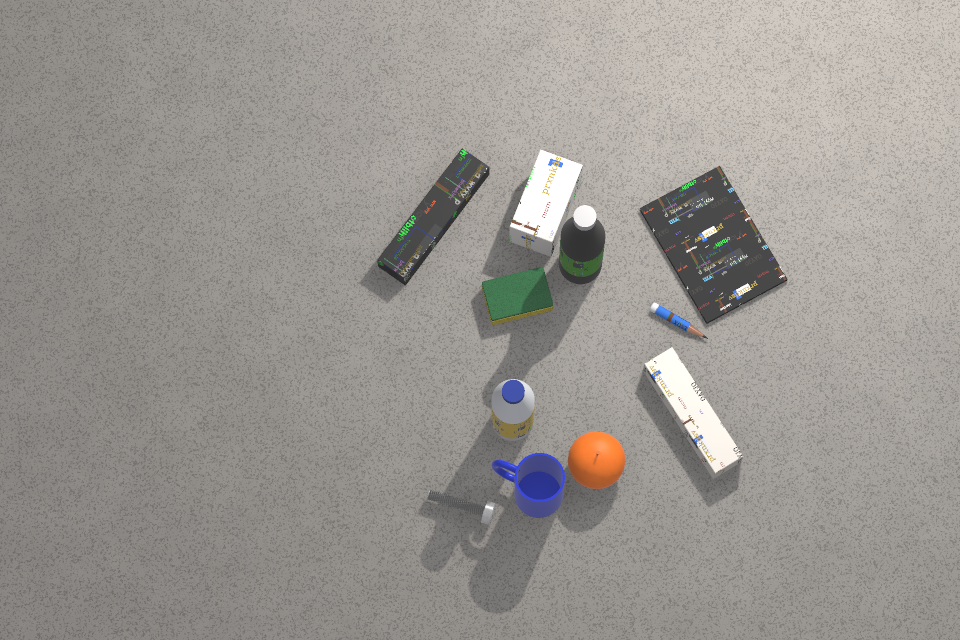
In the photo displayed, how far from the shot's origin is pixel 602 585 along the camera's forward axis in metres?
4.017

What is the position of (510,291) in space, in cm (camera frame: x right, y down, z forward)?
(4.2, -3.9, 409.0)

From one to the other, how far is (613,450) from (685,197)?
38.9 centimetres

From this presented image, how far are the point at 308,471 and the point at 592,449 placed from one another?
391 mm

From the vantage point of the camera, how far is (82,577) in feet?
13.203

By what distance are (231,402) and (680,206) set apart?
677mm

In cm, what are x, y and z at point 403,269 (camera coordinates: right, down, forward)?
(-10.5, -6.9, 409.0)

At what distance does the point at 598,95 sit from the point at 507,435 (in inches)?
20.15

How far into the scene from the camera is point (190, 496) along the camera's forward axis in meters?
4.051

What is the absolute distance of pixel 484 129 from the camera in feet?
13.711

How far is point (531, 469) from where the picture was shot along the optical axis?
158.69 inches

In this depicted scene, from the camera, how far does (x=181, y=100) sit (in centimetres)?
419.2

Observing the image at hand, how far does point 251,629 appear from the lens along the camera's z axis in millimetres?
4005

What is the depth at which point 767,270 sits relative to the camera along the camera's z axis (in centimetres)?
411.5

